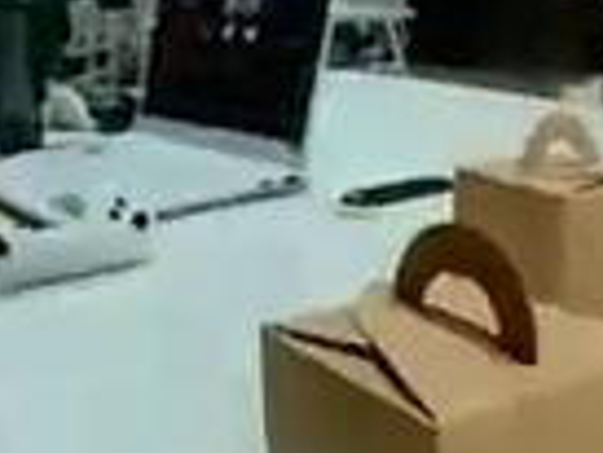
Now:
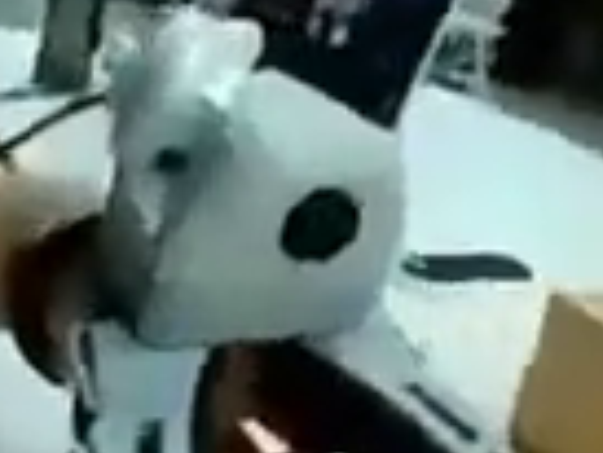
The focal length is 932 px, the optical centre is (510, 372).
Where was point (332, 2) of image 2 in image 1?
[237, 7]
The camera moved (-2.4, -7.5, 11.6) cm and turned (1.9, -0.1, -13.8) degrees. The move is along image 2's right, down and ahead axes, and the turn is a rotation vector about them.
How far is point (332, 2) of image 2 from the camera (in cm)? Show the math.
Match in image 1: (237, 7)
Lens distortion: too large to triangulate
Estimated depth ≈ 77.3 cm
